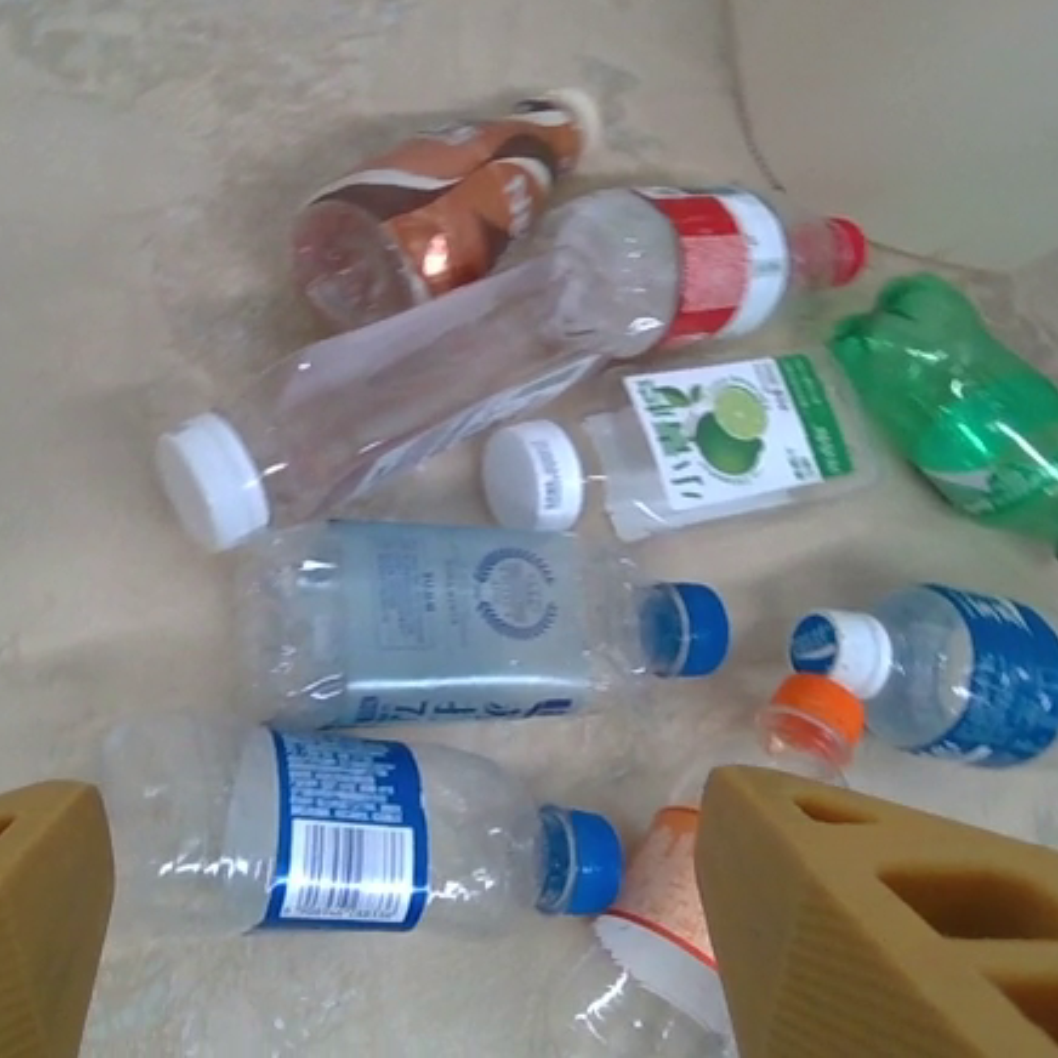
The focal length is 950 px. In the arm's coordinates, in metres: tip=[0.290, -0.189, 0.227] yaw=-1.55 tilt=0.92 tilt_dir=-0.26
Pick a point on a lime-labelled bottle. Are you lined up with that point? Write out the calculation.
Lime-labelled bottle: pixel (702, 433)
Spot straight below the gripper: (174, 853)
Offset right in the image ~ 0.178 m
Offset up in the image ~ 0.146 m
Image right, in the arm's axes = (cos(yaw), sin(yaw)) = (cos(-1.55), sin(-1.55)) = (0.021, -1.000)
Image up, in the arm's axes = (-sin(yaw), cos(yaw)) = (1.000, 0.021)
Move = offset right * image right + offset up * image up = 0.178 * (0.021, -1.000) + 0.146 * (1.000, 0.021) = (0.150, -0.175) m
Target = tip + move = (0.290, -0.189) + (0.150, -0.175) = (0.440, -0.364) m
Length of the move = sqrt(0.150**2 + (-0.175)**2) = 0.230 m
Lined up (within 0.02 m)? 0.230 >= 0.02, so no
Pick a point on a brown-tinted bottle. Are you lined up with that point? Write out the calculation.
Brown-tinted bottle: pixel (435, 222)
Spot straight below the gripper: (174, 853)
Offset right in the image ~ 0.064 m
Offset up in the image ~ 0.195 m
Image right, in the arm's axes = (cos(yaw), sin(yaw)) = (cos(-1.55), sin(-1.55)) = (0.021, -1.000)
Image up, in the arm's axes = (-sin(yaw), cos(yaw)) = (1.000, 0.021)
Move = offset right * image right + offset up * image up = 0.064 * (0.021, -1.000) + 0.195 * (1.000, 0.021) = (0.196, -0.060) m
Target = tip + move = (0.290, -0.189) + (0.196, -0.060) = (0.486, -0.249) m
Length of the move = sqrt(0.196**2 + (-0.060)**2) = 0.205 m
Lined up (within 0.02 m)? 0.205 >= 0.02, so no
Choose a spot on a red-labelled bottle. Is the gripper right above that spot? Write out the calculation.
Red-labelled bottle: pixel (714, 258)
Spot straight below the gripper: (174, 853)
Offset right in the image ~ 0.171 m
Offset up in the image ~ 0.202 m
Image right, in the arm's axes = (cos(yaw), sin(yaw)) = (cos(-1.55), sin(-1.55)) = (0.021, -1.000)
Image up, in the arm's axes = (-sin(yaw), cos(yaw)) = (1.000, 0.021)
Move = offset right * image right + offset up * image up = 0.171 * (0.021, -1.000) + 0.202 * (1.000, 0.021) = (0.206, -0.167) m
Target = tip + move = (0.290, -0.189) + (0.206, -0.167) = (0.496, -0.356) m
Length of the move = sqrt(0.206**2 + (-0.167)**2) = 0.265 m
Lined up (within 0.02 m)? 0.265 >= 0.02, so no
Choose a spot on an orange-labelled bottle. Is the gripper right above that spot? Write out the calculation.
Orange-labelled bottle: pixel (661, 913)
Spot straight below the gripper: (174, 853)
Offset right in the image ~ 0.144 m
Offset up in the image ~ -0.014 m
Image right, in the arm's axes = (cos(yaw), sin(yaw)) = (cos(-1.55), sin(-1.55)) = (0.021, -1.000)
Image up, in the arm's axes = (-sin(yaw), cos(yaw)) = (1.000, 0.021)
Move = offset right * image right + offset up * image up = 0.144 * (0.021, -1.000) + (-0.014) * (1.000, 0.021) = (-0.011, -0.144) m
Target = tip + move = (0.290, -0.189) + (-0.011, -0.144) = (0.279, -0.333) m
Length of the move = sqrt((-0.011)**2 + (-0.144)**2) = 0.144 m
Lined up (within 0.02 m)? 0.144 >= 0.02, so no
